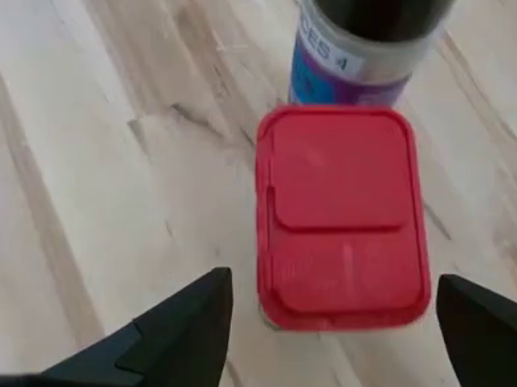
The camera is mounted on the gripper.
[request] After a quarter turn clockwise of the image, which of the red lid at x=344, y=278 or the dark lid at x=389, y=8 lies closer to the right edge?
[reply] The dark lid.
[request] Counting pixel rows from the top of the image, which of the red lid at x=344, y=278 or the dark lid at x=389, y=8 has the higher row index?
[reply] The red lid.
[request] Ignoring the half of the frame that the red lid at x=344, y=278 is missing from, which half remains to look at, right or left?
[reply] Right.
